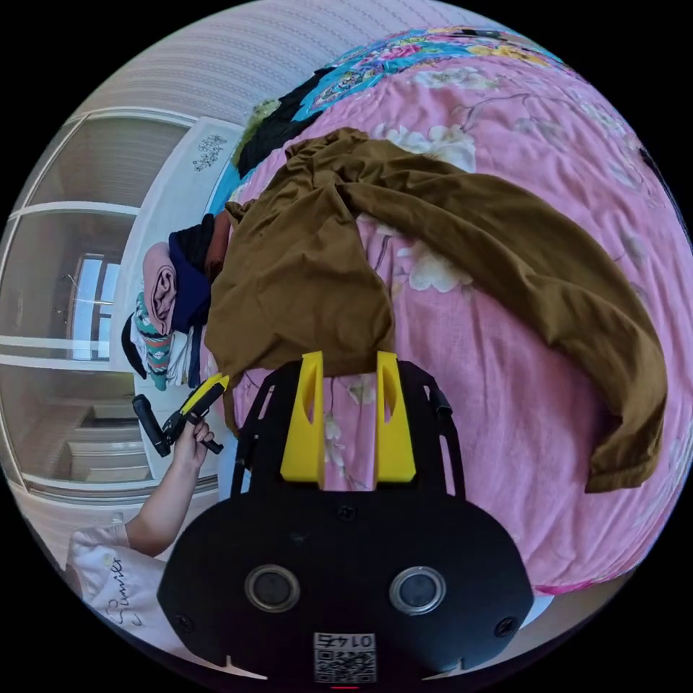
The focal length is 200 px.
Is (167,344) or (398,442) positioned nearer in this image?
(398,442)

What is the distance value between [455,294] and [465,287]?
0.036 ft

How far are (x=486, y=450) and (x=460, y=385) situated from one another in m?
0.06

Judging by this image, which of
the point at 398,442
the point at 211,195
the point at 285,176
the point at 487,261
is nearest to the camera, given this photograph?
the point at 398,442

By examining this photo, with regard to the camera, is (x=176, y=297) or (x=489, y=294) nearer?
(x=489, y=294)

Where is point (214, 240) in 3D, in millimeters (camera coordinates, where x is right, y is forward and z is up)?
(-489, 604, 425)

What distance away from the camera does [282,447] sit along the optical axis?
0.220 ft

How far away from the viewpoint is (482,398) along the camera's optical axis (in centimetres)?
13.9

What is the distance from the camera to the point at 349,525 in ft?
0.13

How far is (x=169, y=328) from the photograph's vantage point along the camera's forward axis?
0.62 meters

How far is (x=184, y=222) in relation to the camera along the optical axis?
1010 millimetres

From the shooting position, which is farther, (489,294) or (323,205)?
(323,205)

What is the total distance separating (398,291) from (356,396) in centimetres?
13.0

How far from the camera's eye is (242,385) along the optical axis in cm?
44.8

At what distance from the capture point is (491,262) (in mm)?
125

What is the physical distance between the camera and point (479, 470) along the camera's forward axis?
0.13 m

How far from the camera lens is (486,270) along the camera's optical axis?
13.2 cm

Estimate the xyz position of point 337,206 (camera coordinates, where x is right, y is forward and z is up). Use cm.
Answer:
(-0.9, 24.3, 20.5)

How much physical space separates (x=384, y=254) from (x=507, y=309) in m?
0.15

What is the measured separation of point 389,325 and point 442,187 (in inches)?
6.40

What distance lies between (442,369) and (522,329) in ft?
0.25

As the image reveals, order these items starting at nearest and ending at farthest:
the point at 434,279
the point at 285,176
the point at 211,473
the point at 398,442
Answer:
the point at 398,442 < the point at 434,279 < the point at 285,176 < the point at 211,473

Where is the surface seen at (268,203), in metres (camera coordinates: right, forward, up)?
(-0.173, 0.370, 0.339)
